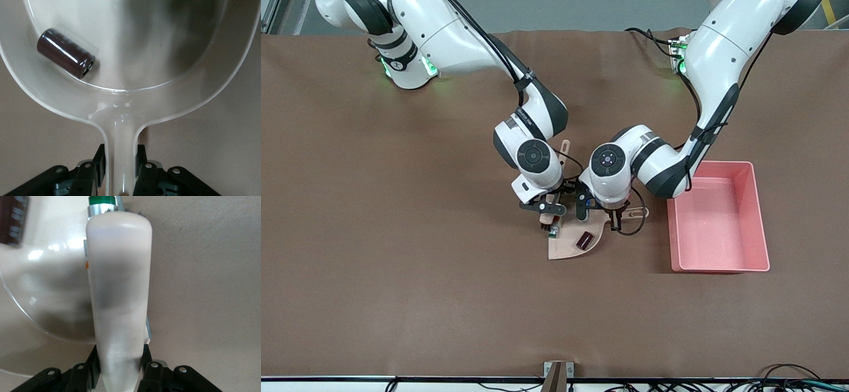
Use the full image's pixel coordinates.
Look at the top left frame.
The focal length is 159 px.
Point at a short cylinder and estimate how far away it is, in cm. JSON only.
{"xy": [66, 53], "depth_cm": 15.9}
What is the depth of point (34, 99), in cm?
13.4
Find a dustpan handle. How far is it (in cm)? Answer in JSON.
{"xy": [121, 159], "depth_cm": 13.6}
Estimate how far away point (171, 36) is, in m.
0.165
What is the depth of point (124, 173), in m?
0.133
